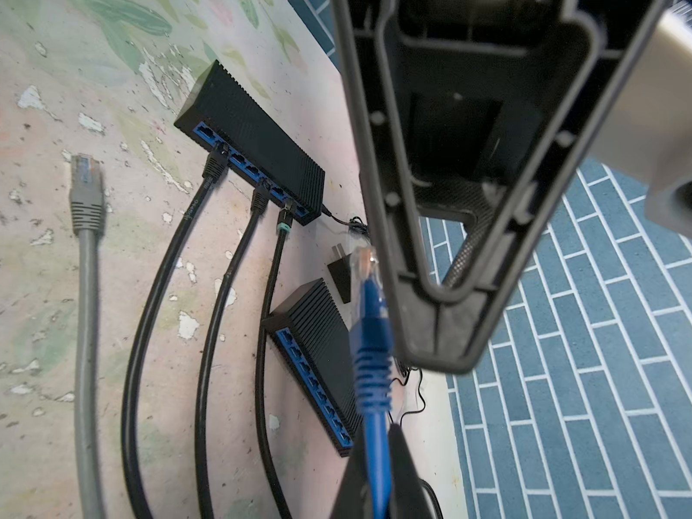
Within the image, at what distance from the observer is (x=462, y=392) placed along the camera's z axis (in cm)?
54.1

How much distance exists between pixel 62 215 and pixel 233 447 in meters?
0.163

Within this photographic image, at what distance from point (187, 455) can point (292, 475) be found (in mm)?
86

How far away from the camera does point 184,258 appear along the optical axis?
0.722ft

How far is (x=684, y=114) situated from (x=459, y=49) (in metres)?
0.073

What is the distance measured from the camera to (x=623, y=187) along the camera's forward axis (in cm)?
49.2

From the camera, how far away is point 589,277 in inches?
18.74

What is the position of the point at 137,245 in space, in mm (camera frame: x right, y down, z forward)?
(-130, -8, 199)

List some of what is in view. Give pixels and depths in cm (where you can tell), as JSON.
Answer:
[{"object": "plug", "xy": [364, 265], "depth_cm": 8.6}, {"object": "blue Ethernet cable", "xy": [373, 350]}]

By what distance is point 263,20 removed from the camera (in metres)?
0.415

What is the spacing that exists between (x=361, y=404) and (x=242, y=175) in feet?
0.852

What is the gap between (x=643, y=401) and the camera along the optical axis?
37.5 cm

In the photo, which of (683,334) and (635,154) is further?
(683,334)

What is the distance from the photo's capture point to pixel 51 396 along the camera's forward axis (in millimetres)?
149

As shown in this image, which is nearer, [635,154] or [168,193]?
[635,154]

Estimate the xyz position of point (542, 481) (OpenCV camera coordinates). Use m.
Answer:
(0.309, 0.327, 0.415)

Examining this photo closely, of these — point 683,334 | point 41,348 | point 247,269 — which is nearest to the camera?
point 41,348

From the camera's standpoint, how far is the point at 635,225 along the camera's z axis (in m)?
0.460
